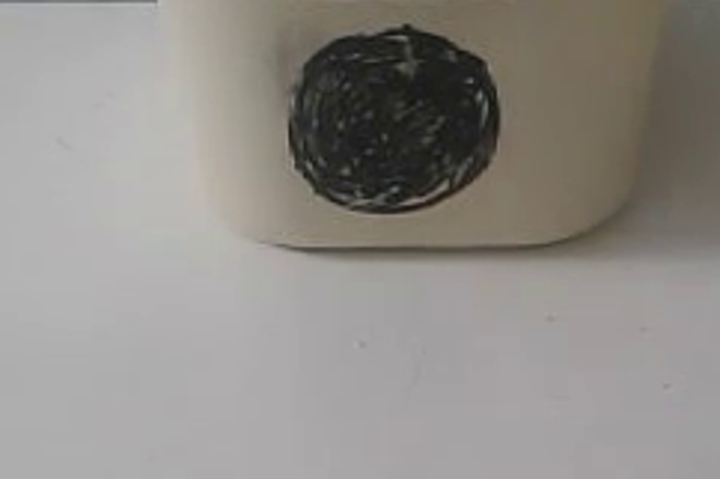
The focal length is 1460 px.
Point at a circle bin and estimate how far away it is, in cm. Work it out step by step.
Pixel: (441, 114)
Opposite edges: (162, 23), (659, 23)
Apparent size = 659 - 162 = 497 px
True size ~ 15.6 cm
Depth = focal length * true size / apparent size = 1460 * 15.6 / 497 = 45.8 cm
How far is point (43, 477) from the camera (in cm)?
40.5
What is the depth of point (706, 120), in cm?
58.1
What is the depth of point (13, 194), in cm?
54.3
